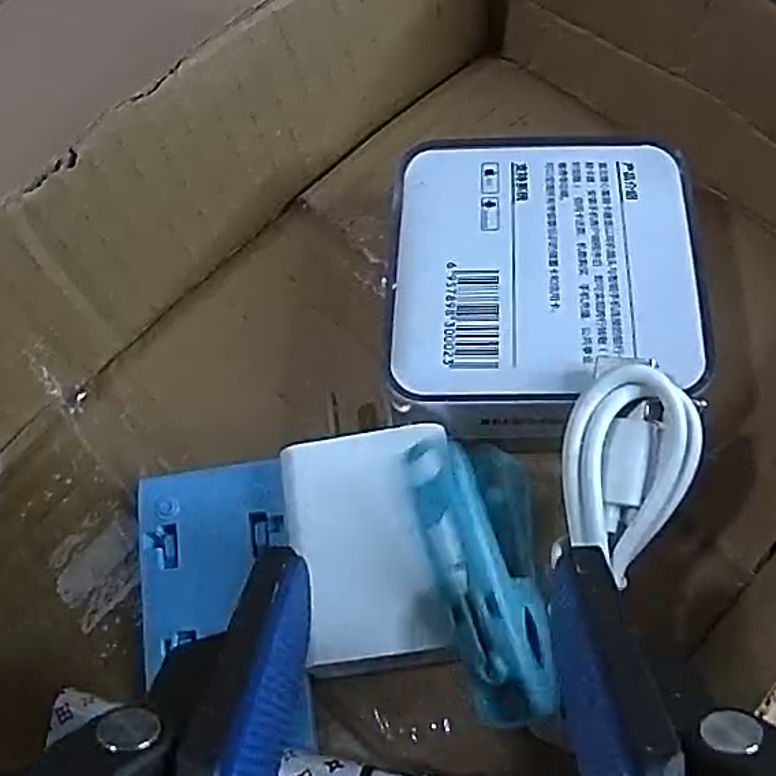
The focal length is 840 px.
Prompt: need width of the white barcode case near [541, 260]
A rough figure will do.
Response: about 69 millimeters

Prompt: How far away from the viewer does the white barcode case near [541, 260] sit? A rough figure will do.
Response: about 183 millimeters

